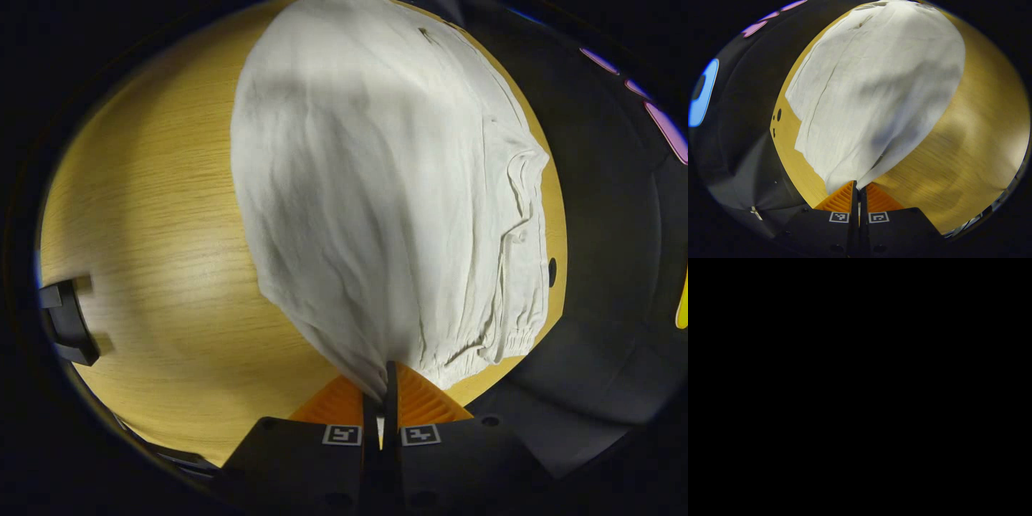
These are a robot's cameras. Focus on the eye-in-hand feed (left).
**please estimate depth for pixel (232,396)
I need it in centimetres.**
10.4 centimetres

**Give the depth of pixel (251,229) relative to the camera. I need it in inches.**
4.2 inches

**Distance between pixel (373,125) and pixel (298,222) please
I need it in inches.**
3.3 inches

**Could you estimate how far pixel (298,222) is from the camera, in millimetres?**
112 millimetres

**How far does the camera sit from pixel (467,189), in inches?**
6.0 inches

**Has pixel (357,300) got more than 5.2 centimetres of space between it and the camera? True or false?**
True

